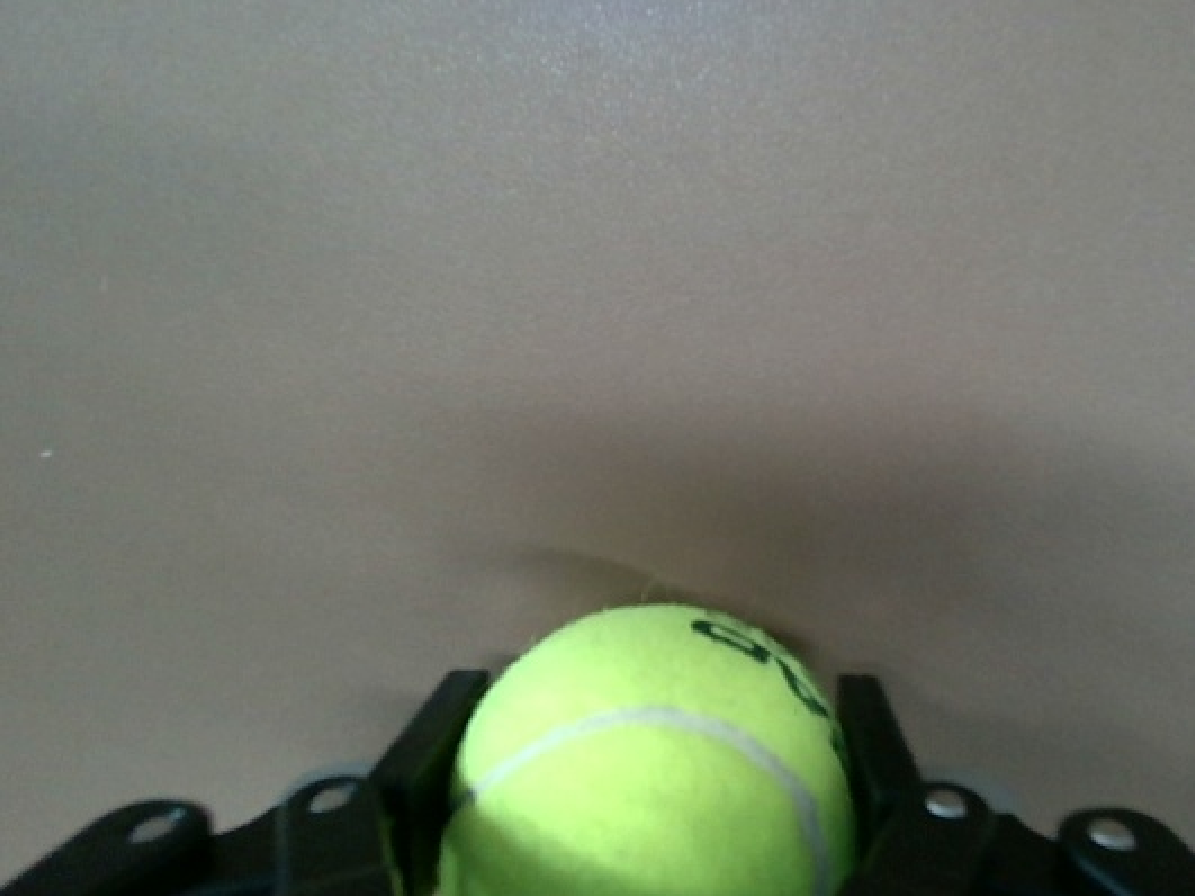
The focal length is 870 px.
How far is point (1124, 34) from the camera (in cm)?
14.3
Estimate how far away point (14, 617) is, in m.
0.16
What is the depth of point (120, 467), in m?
0.15
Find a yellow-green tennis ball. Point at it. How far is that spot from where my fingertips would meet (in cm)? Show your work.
Where the fingertips would meet: pixel (668, 714), depth ≈ 16.4 cm
Yellow-green tennis ball: pixel (653, 764), depth ≈ 11.8 cm
Ahead = object depth − fingertip depth = 11.8 − 16.4 = -4.6 cm
Right of the fingertips ≈ 0.1 cm
Down from the fingertips ≈ -1.0 cm
Total distance = √(ahead² + right² + down²) = √((-4.6)² + 0.1² + (-1.0)²) = 4.7 cm
